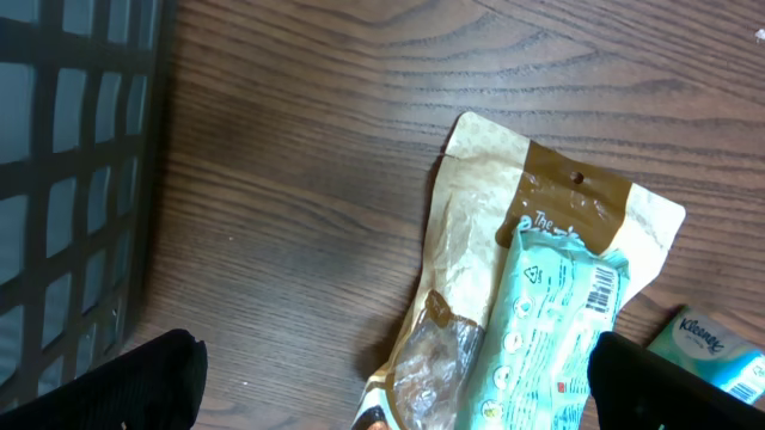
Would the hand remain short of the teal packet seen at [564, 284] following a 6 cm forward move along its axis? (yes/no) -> Yes.
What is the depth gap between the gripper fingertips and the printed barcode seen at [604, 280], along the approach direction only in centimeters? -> 10.6
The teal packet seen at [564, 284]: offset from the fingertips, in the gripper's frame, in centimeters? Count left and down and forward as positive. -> (-9.6, 5.1, 9.8)
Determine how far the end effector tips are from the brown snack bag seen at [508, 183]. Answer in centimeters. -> 14.7
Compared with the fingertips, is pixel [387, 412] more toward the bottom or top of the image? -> Bottom.
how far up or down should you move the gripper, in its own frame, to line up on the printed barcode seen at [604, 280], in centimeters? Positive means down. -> 5.4
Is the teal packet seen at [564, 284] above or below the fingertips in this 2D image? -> Above.
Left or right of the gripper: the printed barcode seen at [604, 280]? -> right
